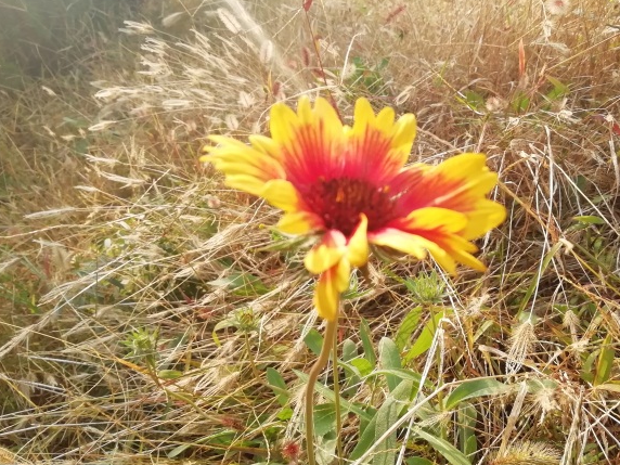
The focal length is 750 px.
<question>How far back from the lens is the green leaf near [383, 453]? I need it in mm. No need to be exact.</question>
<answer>238 mm</answer>
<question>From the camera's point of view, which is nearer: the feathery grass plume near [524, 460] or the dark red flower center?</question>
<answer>the dark red flower center</answer>
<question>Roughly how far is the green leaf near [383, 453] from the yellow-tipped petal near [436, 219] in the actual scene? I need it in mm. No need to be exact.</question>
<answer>102 mm</answer>
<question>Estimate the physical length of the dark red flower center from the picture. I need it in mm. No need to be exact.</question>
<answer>23 mm</answer>
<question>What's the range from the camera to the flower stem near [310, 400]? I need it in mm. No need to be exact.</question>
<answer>182 mm</answer>
